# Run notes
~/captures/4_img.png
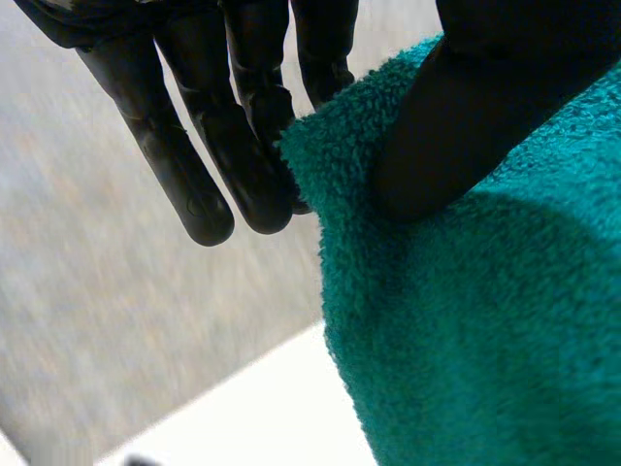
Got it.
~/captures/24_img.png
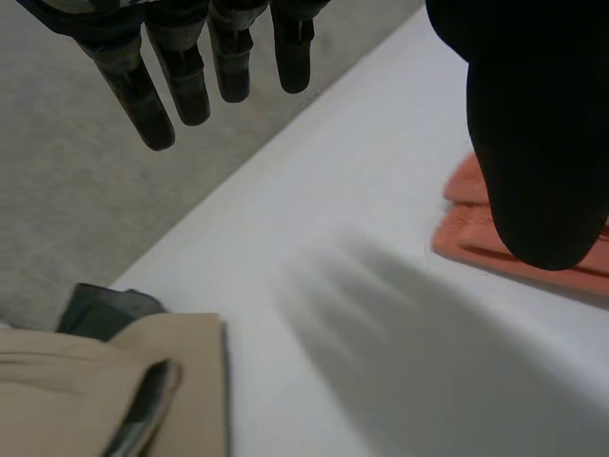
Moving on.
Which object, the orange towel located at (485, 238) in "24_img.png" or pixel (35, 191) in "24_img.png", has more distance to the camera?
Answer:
pixel (35, 191) in "24_img.png"
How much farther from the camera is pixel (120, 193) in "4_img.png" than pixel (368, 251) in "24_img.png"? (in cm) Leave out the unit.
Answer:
35.4
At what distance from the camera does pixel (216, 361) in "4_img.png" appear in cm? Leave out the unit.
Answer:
70.7
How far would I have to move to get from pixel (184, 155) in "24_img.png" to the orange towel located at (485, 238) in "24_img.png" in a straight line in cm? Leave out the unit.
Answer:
59.9
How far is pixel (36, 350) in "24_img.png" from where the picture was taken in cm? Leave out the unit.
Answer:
28.3
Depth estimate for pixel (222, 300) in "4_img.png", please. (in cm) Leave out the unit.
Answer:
70.3
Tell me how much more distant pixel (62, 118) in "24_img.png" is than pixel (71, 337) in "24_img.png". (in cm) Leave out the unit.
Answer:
31.9
